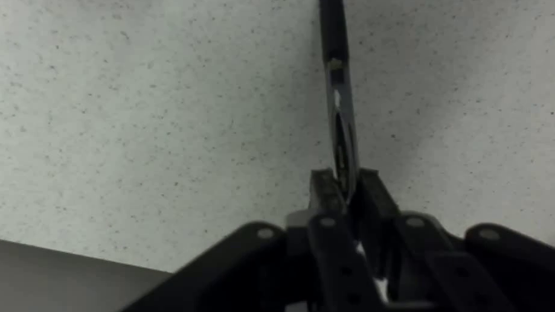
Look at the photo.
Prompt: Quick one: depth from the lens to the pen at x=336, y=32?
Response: approx. 19.7 cm

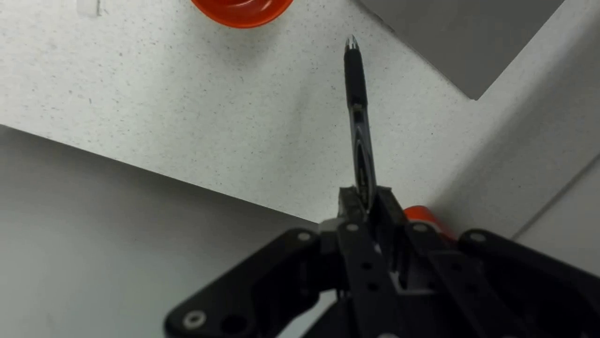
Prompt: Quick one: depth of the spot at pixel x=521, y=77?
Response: approx. 45.5 cm

